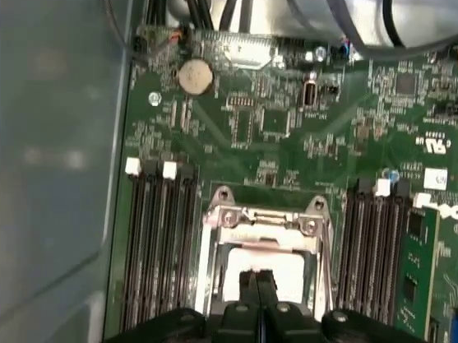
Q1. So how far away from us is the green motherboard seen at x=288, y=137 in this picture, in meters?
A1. About 0.192m.

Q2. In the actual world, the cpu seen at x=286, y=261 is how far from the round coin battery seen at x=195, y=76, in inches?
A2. It comes to 4.6in.

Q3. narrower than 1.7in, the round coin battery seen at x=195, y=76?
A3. yes

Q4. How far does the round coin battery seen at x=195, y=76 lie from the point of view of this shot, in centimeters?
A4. I'd say 18.7cm.

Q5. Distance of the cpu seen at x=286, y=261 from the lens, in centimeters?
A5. Close to 18.2cm.

